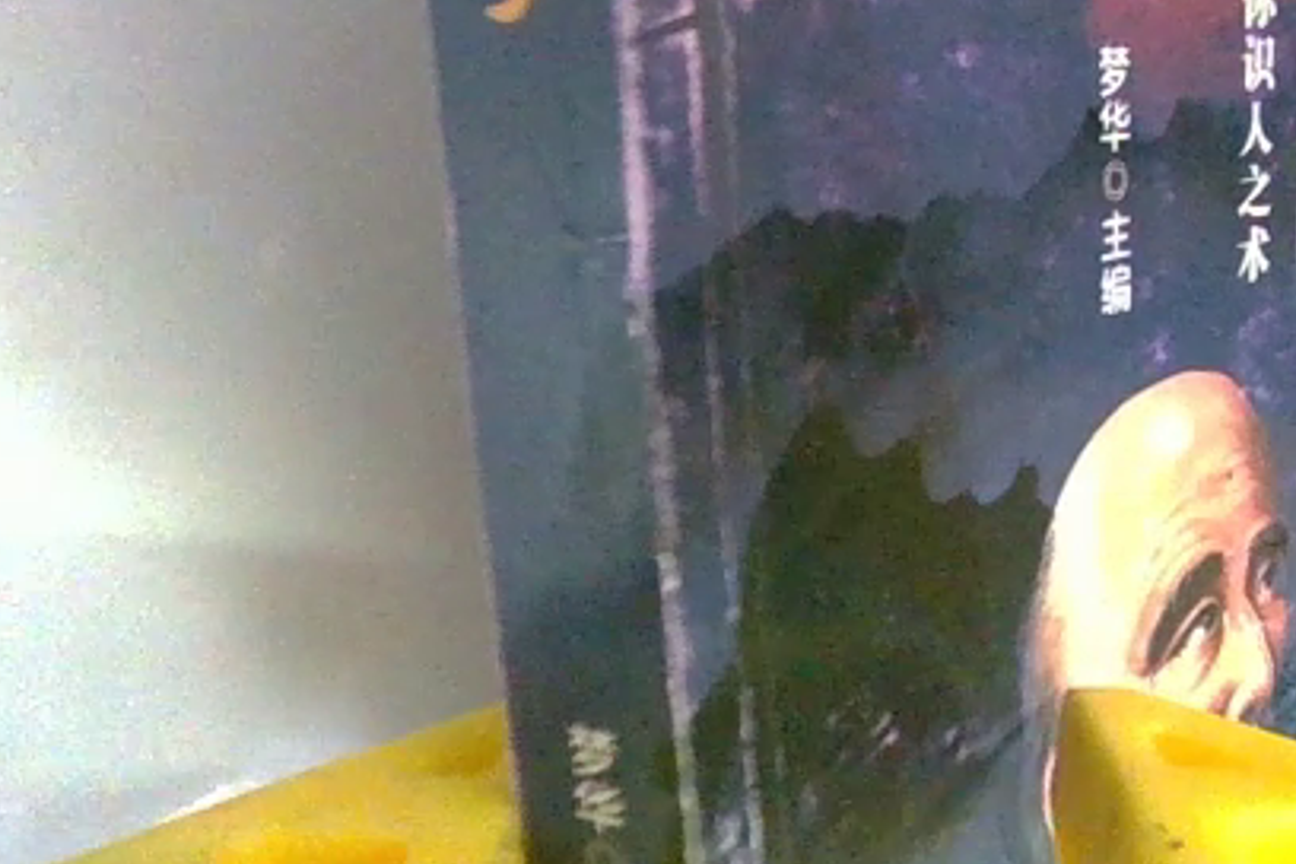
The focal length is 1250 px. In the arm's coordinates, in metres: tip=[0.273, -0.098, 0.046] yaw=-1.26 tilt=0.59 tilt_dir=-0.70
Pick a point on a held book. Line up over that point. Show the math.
Held book: pixel (1068, 325)
Spot straight below the gripper: (836, 752)
Gap right in the picture ≈ 0.015 m
Gap up in the picture ≈ 0.032 m
Picture right, in the arm's axes = (cos(yaw), sin(yaw)) = (cos(-1.26), sin(-1.26)) = (0.306, -0.952)
Picture up, in the arm's axes = (-sin(yaw), cos(yaw)) = (0.952, 0.306)
Move = gap right × picture right + gap up × picture up = 0.015 × (0.306, -0.952) + 0.032 × (0.952, 0.306) = (0.035, -0.004) m
Goal = tip + move = (0.273, -0.098) + (0.035, -0.004) = (0.308, -0.102) m
Distance to move = √(0.035² + (-0.004)²) = 0.035 m
Lined up before the move (within 0.02 m)? 0.035 ≥ 0.02, so no
